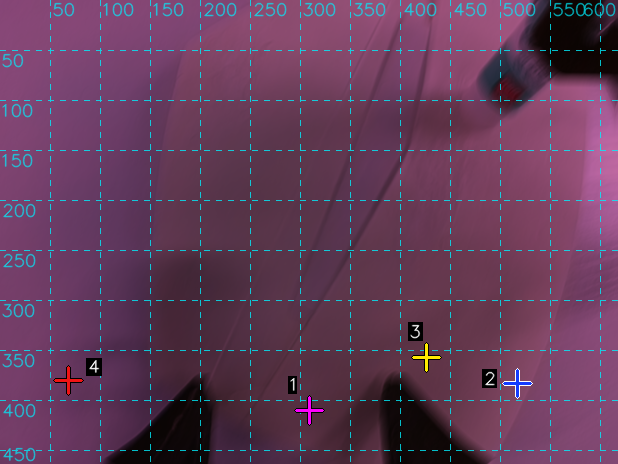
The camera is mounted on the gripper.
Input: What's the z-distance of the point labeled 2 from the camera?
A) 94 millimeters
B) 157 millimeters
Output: A) 94 millimeters
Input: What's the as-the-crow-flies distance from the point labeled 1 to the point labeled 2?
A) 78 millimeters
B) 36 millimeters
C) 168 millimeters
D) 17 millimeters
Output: A) 78 millimeters
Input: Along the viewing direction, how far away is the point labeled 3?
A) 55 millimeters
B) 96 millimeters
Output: B) 96 millimeters
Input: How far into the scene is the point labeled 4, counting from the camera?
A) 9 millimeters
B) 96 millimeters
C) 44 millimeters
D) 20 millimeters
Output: B) 96 millimeters
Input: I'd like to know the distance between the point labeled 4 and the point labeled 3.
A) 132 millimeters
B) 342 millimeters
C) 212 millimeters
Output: A) 132 millimeters
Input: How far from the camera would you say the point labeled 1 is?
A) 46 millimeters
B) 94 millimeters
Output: B) 94 millimeters
